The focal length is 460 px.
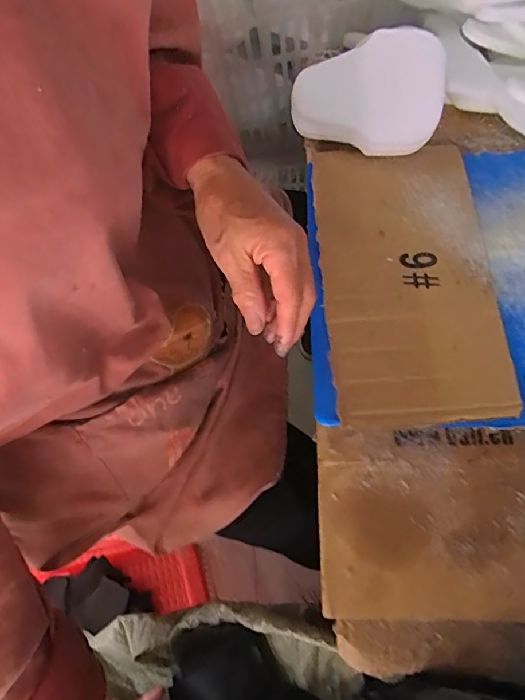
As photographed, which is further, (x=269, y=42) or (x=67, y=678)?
(x=269, y=42)

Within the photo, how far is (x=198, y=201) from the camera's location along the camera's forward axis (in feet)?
1.142

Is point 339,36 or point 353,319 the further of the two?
point 339,36

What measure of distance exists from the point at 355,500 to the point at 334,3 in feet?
1.879

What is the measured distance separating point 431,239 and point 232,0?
1.218 feet

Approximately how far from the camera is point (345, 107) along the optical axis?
0.458 m

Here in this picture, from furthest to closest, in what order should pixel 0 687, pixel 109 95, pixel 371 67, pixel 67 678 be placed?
1. pixel 371 67
2. pixel 67 678
3. pixel 0 687
4. pixel 109 95

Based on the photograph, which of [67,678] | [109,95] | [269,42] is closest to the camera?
[109,95]

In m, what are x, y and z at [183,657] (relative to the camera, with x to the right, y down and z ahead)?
(-0.080, 0.312, 0.466)

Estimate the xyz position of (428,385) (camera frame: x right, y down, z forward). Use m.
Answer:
(0.148, 0.032, 0.409)

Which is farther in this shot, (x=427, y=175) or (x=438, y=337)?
(x=427, y=175)

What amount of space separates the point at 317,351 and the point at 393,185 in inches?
7.79

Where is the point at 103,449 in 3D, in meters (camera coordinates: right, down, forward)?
(-0.141, 0.088, 0.408)

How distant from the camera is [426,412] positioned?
40.5 centimetres

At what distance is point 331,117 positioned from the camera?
463mm

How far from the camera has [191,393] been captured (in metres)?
0.447

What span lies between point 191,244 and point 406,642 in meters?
0.391

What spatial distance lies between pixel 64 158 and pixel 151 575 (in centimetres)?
92.2

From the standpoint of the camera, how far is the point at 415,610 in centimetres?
37.1

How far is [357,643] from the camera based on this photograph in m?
0.367

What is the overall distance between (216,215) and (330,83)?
0.227 m

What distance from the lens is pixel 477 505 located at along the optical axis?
390mm

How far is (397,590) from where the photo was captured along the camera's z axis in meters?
0.374
